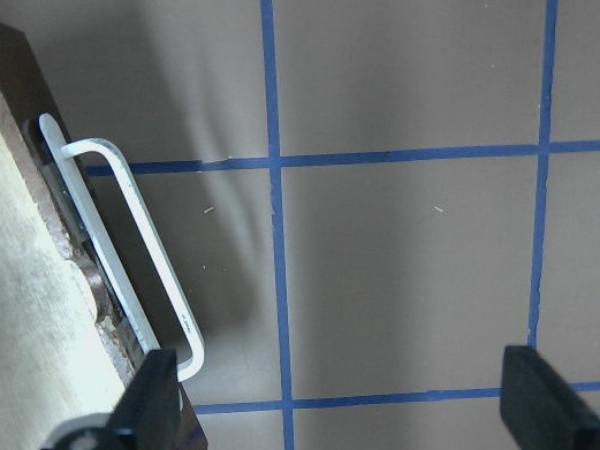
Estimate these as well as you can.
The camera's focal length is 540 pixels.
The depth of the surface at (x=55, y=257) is 0.362 meters.
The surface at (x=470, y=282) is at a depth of 0.499 meters.
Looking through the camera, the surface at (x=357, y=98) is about 0.459 meters away.
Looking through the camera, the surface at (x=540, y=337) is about 0.513 meters away.
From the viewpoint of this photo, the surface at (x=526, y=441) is 0.127 meters away.
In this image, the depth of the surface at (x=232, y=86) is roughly 0.454 meters.
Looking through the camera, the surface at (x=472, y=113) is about 0.464 meters away.
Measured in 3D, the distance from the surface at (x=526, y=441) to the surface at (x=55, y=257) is 0.321 meters.
